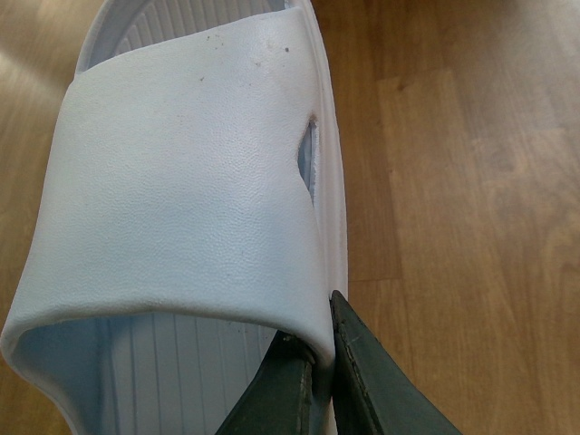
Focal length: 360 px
Relative to the camera, the sandal at pixel (191, 181) sits at a depth of 77 mm.
In camera coordinates, the spot at pixel (211, 224) has a depth of 72 mm.
The spot at pixel (147, 310) has a depth from the camera of 66 mm.
The z-distance from the camera to the spot at pixel (497, 293) is 382 mm.
